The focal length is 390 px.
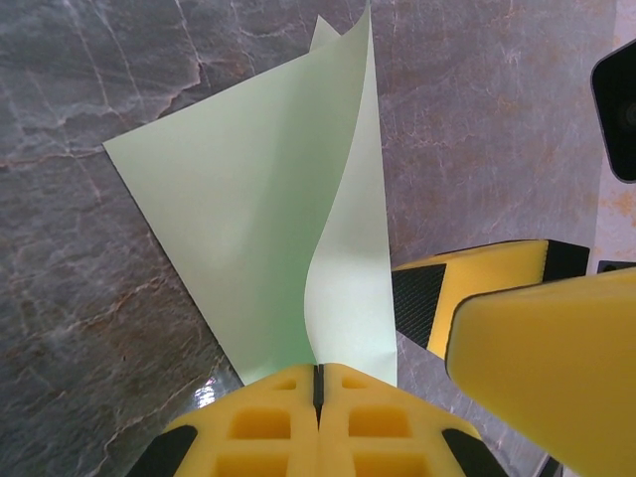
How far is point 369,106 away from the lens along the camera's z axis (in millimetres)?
130

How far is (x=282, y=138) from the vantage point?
0.104 meters

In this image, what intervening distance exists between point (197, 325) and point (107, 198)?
0.035m

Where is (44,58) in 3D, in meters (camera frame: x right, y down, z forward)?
(-0.046, -0.031, 0.066)

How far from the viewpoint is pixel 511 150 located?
9.39 inches

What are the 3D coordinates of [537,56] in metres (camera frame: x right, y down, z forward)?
(0.150, -0.123, 0.260)

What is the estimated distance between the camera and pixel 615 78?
0.131 m

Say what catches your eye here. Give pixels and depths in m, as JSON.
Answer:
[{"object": "pale green paper", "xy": [247, 209], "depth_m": 0.098}]

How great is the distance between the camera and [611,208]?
0.541 meters

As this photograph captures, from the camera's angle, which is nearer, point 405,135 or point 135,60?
point 135,60

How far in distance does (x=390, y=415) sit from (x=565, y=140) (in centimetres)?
35.9

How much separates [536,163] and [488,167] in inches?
3.67

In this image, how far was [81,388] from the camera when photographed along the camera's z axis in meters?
0.075

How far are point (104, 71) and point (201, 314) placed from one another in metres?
0.055

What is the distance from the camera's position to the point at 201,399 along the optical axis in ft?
0.310

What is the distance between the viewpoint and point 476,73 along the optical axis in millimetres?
192

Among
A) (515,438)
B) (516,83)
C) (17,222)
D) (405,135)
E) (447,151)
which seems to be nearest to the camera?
(17,222)
